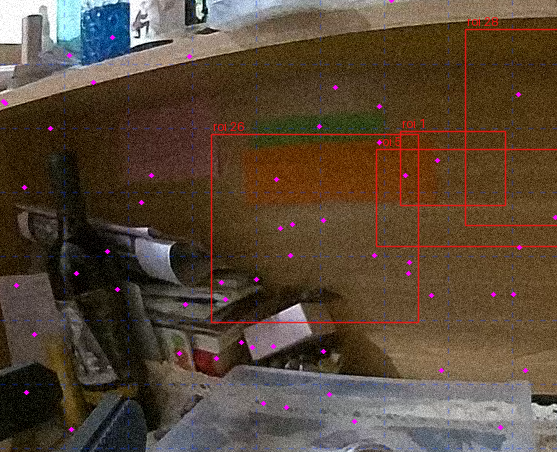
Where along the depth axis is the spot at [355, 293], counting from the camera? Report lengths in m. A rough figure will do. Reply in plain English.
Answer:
The camera sees the spot at [355, 293] at a depth of 0.53 m.
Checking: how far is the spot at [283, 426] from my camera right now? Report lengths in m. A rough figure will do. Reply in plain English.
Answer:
The distance from the camera to the spot at [283, 426] is 0.46 m.
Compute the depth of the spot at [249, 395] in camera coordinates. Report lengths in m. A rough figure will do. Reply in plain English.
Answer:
The camera is separated from the spot at [249, 395] by 0.45 m.
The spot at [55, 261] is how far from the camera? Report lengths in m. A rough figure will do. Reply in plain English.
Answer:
From the lens, the spot at [55, 261] is about 0.44 m away.
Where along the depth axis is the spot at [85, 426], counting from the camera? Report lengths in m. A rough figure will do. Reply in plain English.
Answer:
Relative to the camera, the spot at [85, 426] sits at a depth of 0.10 m.
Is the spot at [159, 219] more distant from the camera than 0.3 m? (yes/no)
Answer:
yes
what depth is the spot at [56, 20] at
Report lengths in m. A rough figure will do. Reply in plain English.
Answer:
The spot at [56, 20] has a depth from the camera of 0.48 m.
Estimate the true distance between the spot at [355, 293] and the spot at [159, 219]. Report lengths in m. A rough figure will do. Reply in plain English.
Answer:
The distance separating the spot at [355, 293] and the spot at [159, 219] is roughly 0.26 m.
